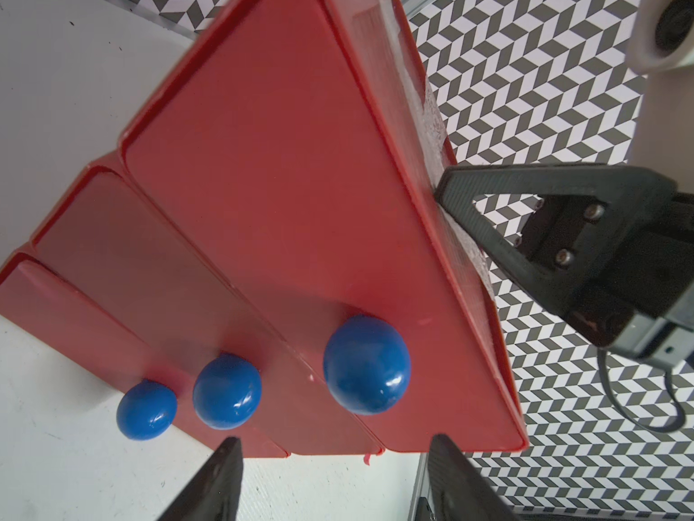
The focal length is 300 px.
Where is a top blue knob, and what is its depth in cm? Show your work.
Location: (366, 364)
Opposite edges: (334, 398), (399, 333)
Apparent size = sqrt((399 - 334)**2 + (398 - 333)**2) = 92 px
Real size ~ 3.3 cm
Depth = focal length * real size / apparent size = 300 * 3.3 / 92 = 10.8 cm
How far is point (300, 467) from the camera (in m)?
0.322
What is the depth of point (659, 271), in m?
0.121
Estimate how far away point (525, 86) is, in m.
0.472
